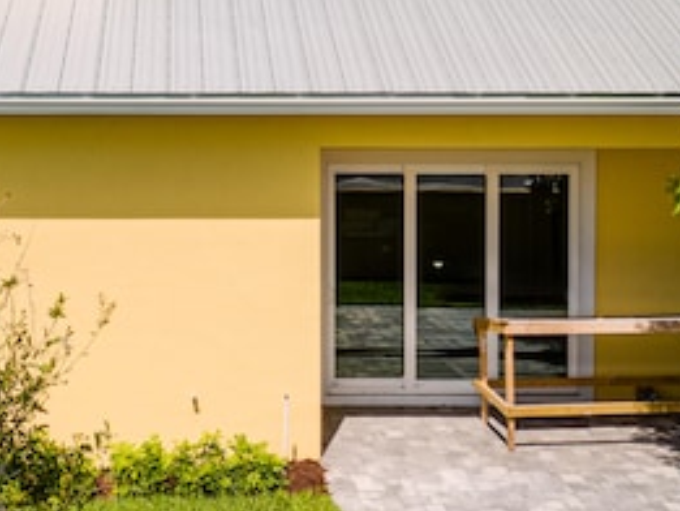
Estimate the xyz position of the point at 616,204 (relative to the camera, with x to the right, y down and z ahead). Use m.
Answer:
(2.80, -0.55, 11.47)

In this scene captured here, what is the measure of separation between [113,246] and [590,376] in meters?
5.24

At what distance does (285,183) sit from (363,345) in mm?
2816

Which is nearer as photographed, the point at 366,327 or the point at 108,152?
the point at 108,152

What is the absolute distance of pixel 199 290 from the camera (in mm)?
9321

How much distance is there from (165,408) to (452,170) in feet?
12.9

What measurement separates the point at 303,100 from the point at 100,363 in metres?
2.85

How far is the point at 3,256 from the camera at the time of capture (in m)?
9.01

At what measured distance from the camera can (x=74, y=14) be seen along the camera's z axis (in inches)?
382

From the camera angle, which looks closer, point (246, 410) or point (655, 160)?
point (246, 410)

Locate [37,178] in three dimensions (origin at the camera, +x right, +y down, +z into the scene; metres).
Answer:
(-2.57, -0.64, 8.96)

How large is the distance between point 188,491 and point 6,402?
5.08 meters

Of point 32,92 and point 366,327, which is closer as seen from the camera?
point 32,92

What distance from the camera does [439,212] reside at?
11378 mm

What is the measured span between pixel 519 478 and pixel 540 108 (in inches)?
123

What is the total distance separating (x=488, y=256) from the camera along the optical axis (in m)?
11.5

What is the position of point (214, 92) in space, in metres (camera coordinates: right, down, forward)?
(-1.03, -1.34, 8.79)

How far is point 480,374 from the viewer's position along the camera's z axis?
1119 cm

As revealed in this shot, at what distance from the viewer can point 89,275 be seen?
30.0 ft

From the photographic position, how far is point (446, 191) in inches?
447

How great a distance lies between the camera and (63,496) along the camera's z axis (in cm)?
429
